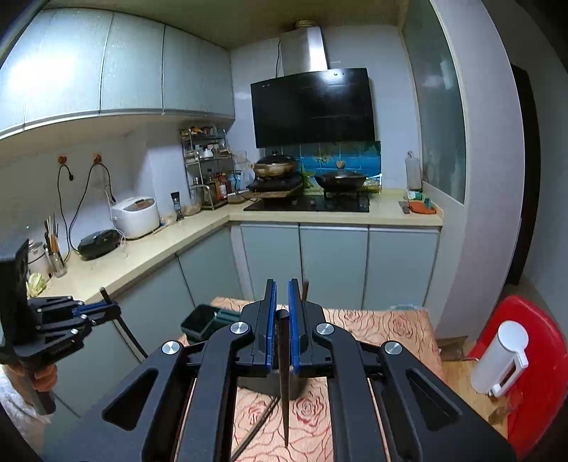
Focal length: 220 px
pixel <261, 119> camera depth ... 1.42 metres
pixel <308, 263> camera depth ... 1.21 metres
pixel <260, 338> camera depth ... 0.08 metres
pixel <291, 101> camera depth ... 1.30 metres
